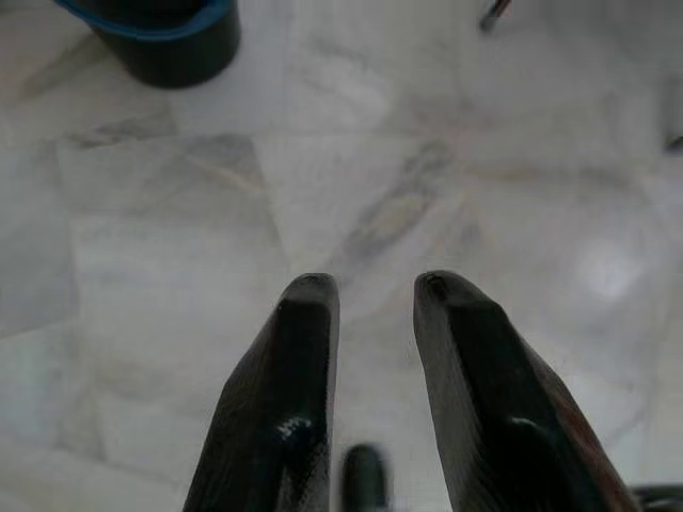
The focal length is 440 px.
How far is the point at (663,307) from the point at (427,175)? (Unit: centimeters)
46.2
how far away is the point at (663,307) from the camera in this shot
(Unit: centimeters)
73.6
i need the depth for the point at (195,378)
(Unit: centimeters)
63.9
